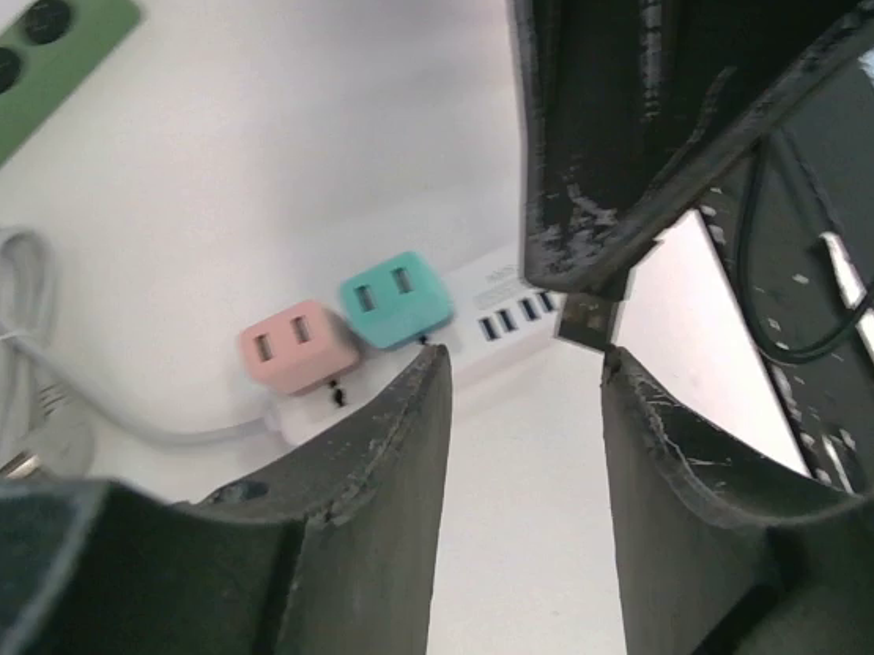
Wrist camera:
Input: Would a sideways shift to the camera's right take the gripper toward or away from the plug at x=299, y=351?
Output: away from
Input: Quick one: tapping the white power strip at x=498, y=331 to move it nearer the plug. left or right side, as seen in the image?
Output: right
